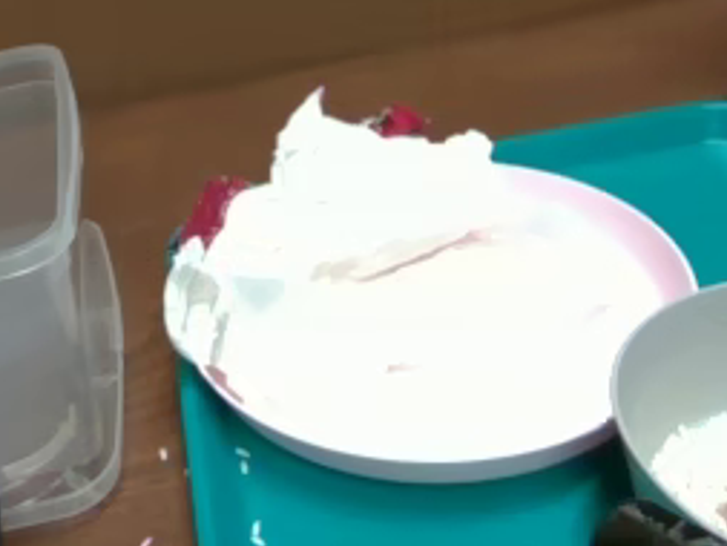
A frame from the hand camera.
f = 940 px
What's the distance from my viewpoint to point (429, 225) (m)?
0.408 meters.

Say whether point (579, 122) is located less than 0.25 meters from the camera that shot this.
No.

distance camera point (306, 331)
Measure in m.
0.370 meters.

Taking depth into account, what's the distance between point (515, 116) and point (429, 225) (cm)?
15.0 centimeters.

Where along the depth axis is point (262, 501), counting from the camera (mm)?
315 millimeters.

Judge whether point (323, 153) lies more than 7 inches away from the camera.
Yes.

